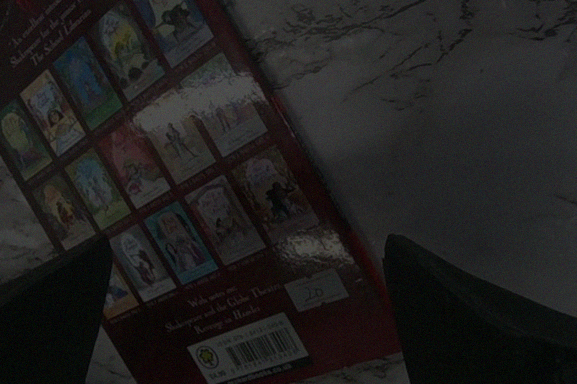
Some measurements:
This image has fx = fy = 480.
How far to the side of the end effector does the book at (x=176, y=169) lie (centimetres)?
2.8 centimeters left

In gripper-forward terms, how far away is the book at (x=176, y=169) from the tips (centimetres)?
about 4.3 centimeters

